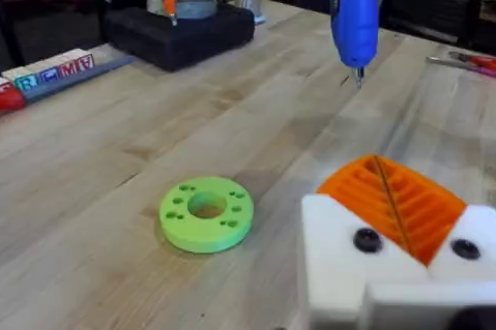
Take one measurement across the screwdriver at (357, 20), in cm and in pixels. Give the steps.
Actual size ≈ 4.2 cm
Opposite edges: (331, 21), (377, 20)
Size in pixels = √((377 - 331)² + (21 - 20)²) = 46 px
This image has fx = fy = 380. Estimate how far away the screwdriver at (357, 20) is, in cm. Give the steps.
Distance = focal length · actual size / size in pixels = 380 · 4.2 / 46 = 34.7 cm
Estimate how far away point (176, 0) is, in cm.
64.4
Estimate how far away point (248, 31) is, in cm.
74.7
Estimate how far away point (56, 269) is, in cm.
31.7
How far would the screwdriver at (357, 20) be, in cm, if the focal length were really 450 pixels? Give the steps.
Distance = focal length · actual size / size in pixels = 450 · 4.2 / 46 = 41.1 cm
